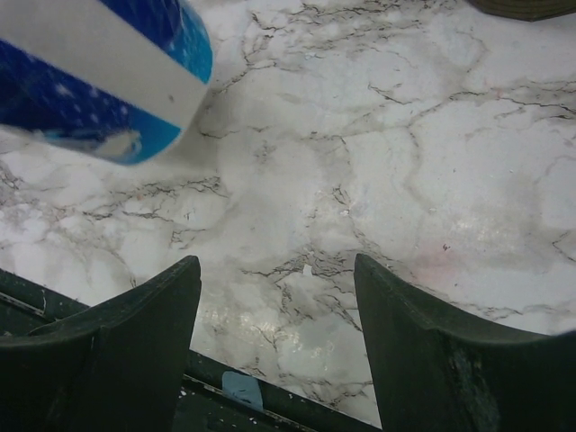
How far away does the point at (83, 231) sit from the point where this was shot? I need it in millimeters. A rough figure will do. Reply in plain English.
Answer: It's roughly 282 mm from the lens.
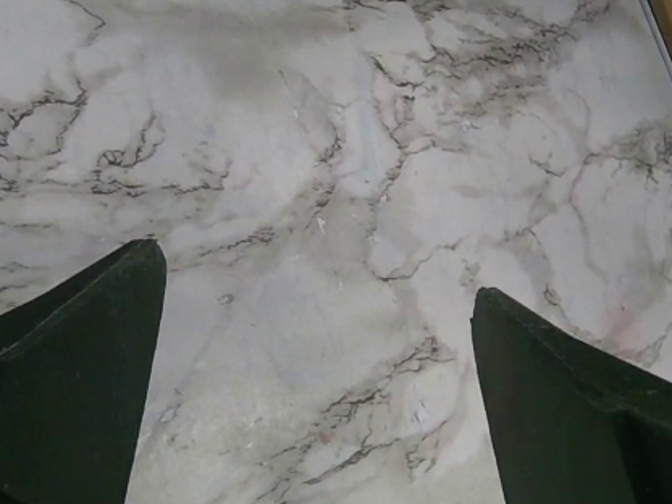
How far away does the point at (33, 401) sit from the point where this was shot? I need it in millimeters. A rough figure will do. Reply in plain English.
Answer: It's roughly 89 mm from the lens.
